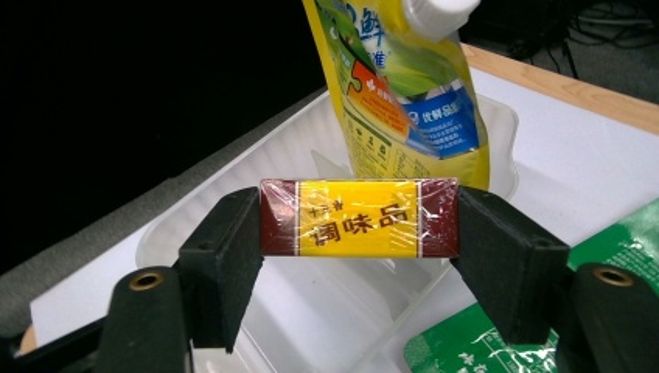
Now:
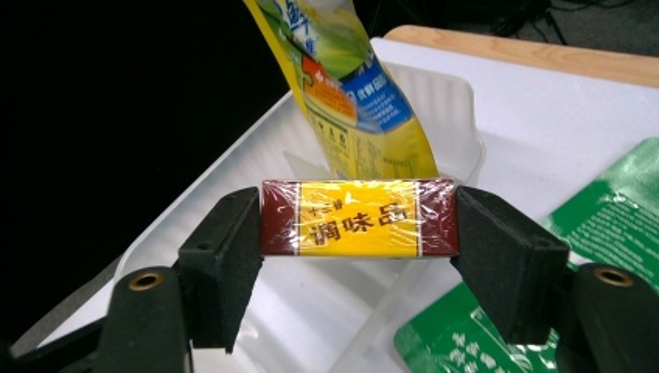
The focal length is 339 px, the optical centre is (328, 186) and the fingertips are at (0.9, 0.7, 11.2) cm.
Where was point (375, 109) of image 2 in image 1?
[438, 134]
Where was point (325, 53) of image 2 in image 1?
[395, 69]
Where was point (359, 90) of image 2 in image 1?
[425, 113]
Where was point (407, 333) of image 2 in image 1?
[418, 344]
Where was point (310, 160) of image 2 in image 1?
[334, 161]
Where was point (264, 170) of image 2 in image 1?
[294, 165]
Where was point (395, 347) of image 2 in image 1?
[404, 357]
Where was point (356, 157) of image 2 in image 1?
[395, 171]
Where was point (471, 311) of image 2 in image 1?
[482, 333]
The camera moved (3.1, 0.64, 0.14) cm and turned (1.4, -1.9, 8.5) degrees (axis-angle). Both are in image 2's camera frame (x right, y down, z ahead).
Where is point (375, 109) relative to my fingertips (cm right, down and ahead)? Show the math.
Same point in image 1: (438, 134)
Lens distortion: small
Without the rotation = (438, 134) rotated by (-1.4, 1.9, -8.5) degrees = (442, 125)
Disparity in x = 442 − 375 = 67 px
Pixels from centre = 442 − 328 = 114 px
Depth = (focal length × move right − pixels from centre × move ahead) / disparity = (339 × 3.1 − 114 × 0.14) / 67 = (1050.9 − 15.96) / 67 = 1034.94 / 67 = 15.4 cm
Right of the camera = (x − centre x) × depth / focal length = (375 − 328) × 15.4 / 339 = 2.1 cm
Down from the camera = (y − centre y) × depth / focal length = (109 − 186) × 15.4 / 339 = -3.5 cm
Offset = (right, down, depth) − fingertips = (2.1, -3.5, 15.4) − (0.9, 0.7, 11.2) = (1.2, -4.2, 4.2) cm
Between the fingers? no
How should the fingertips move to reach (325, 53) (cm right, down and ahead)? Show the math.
Same point in image 1: (395, 69)
Lens distortion: small
Without the rotation = (395, 69) rotated by (-1.4, 1.9, -8.5) degrees = (389, 68)
Disparity in x = 389 − 325 = 64 px
Pixels from centre = 389 − 328 = 61 px
Depth = (focal length × move right − pixels from centre × move ahead) / disparity = (339 × 3.1 − 61 × 0.14) / 64 = (1050.9 − 8.54) / 64 = 1042.36 / 64 = 16.3 cm
Right of the camera = (x − centre x) × depth / focal length = (325 − 328) × 16.3 / 339 = -0.1 cm
Down from the camera = (y − centre y) × depth / focal length = (53 − 186) × 16.3 / 339 = -6.4 cm
Offset = (right, down, depth) − fingertips = (-0.1, -6.4, 16.3) − (0.9, 0.7, 11.2) = (-1.0, -7.1, 5.1) cm
Between the fingers? no
